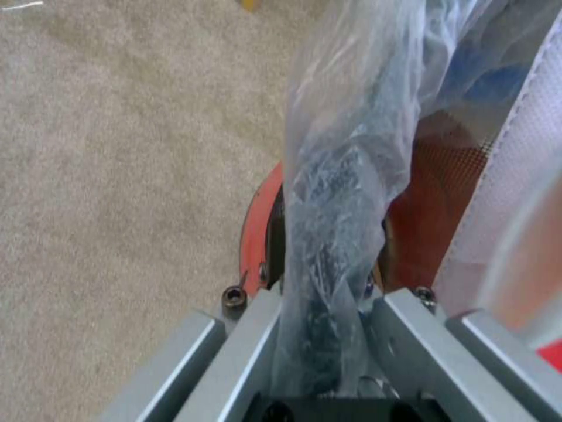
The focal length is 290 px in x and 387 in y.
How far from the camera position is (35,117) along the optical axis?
41.6 centimetres

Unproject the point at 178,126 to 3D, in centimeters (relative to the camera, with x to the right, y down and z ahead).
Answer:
(-17.9, -10.9, 51.1)

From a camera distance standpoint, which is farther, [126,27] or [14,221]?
[126,27]

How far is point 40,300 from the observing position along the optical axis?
36.3 centimetres

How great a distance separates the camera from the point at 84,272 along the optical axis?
15.42 inches

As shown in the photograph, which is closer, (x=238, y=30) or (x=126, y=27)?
(x=126, y=27)

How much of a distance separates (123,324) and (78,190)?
0.16 metres

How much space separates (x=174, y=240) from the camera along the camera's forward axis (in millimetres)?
453

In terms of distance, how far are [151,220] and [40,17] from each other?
0.30 m

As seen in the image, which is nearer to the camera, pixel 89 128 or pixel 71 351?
pixel 71 351

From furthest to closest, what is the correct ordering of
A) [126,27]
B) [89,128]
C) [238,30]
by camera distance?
[238,30] → [126,27] → [89,128]

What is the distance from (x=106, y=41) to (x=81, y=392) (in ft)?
1.38

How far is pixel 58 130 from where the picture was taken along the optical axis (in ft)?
1.39

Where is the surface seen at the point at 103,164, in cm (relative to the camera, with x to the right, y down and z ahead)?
(-26.9, -5.1, 43.9)

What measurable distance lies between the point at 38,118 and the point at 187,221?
0.24 m

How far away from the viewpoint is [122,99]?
48.1 centimetres

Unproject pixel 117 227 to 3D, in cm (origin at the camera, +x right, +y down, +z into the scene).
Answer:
(-24.0, 2.1, 42.4)

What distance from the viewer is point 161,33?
55.3 cm

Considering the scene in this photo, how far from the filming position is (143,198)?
0.45 meters

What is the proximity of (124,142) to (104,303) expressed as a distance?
0.626ft

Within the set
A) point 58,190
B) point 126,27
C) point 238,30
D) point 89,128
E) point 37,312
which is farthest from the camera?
point 238,30

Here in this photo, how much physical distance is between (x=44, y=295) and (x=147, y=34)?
37.5 cm

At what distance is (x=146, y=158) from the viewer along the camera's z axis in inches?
18.47
